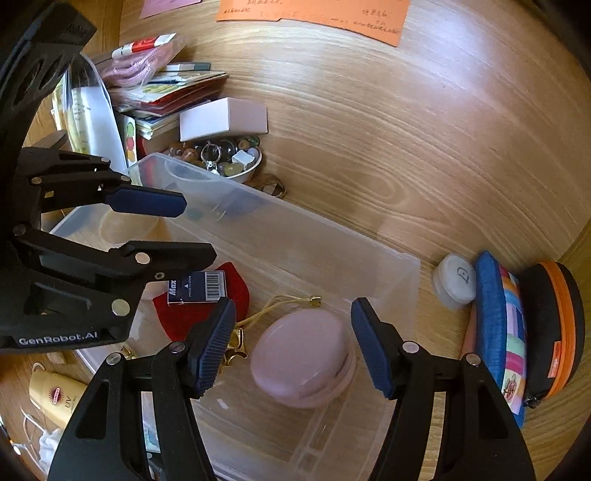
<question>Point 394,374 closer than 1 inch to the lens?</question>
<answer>no</answer>
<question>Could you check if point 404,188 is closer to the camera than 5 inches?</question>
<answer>no</answer>
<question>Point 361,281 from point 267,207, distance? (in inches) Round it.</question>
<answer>4 inches</answer>
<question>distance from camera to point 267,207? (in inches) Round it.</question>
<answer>7 inches</answer>
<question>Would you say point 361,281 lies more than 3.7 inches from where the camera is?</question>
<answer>yes</answer>
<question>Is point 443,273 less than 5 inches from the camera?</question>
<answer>no</answer>
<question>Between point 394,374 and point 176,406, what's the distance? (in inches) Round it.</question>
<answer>3 inches</answer>
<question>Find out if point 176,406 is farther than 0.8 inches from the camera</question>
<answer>yes</answer>
